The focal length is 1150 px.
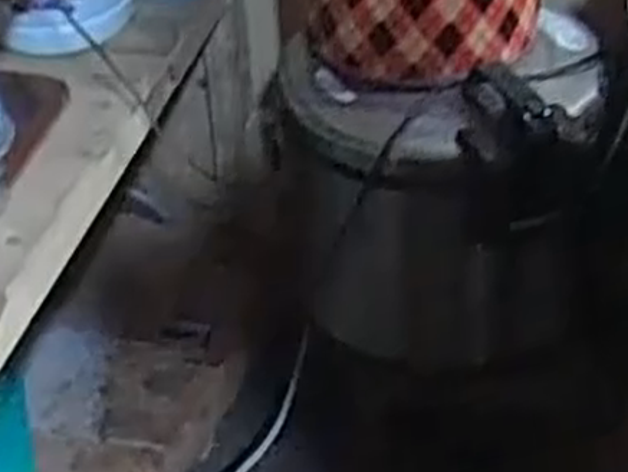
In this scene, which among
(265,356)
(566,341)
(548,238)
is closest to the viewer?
(548,238)

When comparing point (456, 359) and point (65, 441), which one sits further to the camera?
point (65, 441)

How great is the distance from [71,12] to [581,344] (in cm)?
69.4

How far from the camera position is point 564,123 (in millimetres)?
1171

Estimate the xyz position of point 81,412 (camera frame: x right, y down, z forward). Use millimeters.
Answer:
(-304, 230, 1502)

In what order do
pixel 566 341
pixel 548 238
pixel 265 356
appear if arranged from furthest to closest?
1. pixel 265 356
2. pixel 566 341
3. pixel 548 238

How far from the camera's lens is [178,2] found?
1.46m

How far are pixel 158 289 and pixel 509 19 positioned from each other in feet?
2.21

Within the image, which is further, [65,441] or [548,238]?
[65,441]

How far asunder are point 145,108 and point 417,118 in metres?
0.30

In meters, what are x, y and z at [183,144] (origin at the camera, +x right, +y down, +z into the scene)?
(-0.199, -0.139, 1.748)

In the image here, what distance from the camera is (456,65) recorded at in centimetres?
122.0

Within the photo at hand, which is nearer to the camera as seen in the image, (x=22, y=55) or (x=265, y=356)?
(x=22, y=55)

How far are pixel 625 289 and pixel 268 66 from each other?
0.70 meters

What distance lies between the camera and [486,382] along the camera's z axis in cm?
135.7

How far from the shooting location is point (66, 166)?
1.16 metres

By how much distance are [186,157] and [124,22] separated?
0.42 meters

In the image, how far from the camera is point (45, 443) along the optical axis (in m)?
1.46

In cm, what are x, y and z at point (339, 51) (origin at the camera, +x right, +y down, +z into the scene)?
(2.8, -20.0, 124.9)

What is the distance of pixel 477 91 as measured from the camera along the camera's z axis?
4.021ft

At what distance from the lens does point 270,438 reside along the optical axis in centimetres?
154.2

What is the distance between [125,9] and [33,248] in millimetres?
400

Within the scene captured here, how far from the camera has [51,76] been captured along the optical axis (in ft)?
4.16
